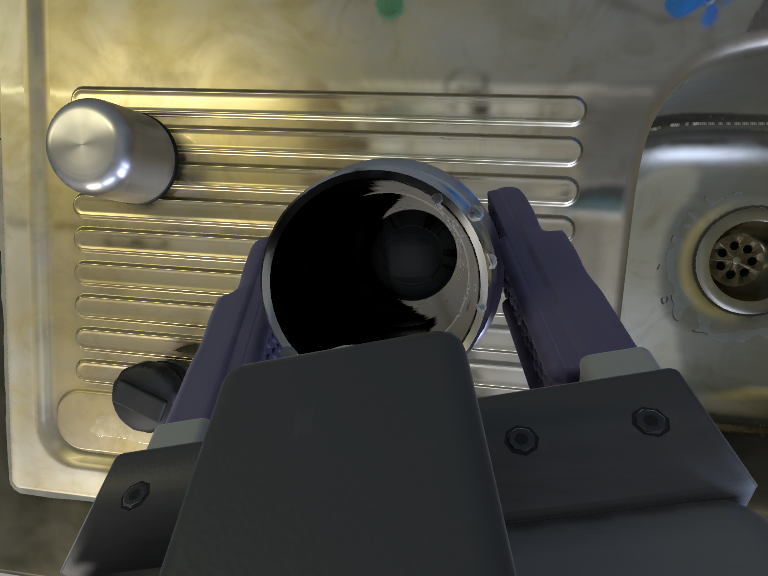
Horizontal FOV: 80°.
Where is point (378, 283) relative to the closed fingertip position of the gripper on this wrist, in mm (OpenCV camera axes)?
(-6, 11, 145)

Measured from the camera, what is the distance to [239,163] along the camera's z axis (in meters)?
0.34

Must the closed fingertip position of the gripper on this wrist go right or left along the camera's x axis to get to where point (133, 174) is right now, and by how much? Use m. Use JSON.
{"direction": "left", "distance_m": 0.170}

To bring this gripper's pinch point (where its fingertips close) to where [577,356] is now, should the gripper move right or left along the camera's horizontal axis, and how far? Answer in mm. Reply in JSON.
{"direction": "right", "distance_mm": 35}

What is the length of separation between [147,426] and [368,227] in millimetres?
219

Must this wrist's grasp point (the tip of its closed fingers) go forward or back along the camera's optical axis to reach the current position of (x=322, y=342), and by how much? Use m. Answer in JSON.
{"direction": "back", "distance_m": 0.037}

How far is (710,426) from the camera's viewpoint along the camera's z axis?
0.06 m

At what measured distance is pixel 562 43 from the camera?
309 mm

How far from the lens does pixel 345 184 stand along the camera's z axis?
10.2 cm

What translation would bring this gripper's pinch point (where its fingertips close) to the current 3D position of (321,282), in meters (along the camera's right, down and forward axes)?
(-0.026, 0.012, 0.018)

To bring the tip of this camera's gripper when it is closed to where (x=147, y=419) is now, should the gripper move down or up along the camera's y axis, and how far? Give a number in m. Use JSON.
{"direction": "down", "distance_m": 0.108}

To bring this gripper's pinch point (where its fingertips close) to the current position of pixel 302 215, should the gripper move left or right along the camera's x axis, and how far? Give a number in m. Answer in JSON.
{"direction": "left", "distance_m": 0.021}

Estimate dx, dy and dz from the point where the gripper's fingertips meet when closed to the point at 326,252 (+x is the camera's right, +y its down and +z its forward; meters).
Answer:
(-0.025, 0.000, 0.027)

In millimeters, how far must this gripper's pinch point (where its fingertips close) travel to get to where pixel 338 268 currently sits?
58

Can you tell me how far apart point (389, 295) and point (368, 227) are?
0.05m

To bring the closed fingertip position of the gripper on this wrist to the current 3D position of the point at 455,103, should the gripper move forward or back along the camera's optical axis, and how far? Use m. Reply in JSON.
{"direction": "forward", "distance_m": 0.162}

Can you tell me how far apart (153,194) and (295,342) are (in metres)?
0.29

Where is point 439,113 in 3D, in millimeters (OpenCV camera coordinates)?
(39, -122, 322)

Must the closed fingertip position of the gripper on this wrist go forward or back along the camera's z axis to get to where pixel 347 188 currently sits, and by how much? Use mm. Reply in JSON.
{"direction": "back", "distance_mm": 50}

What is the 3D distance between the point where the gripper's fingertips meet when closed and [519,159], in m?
0.20
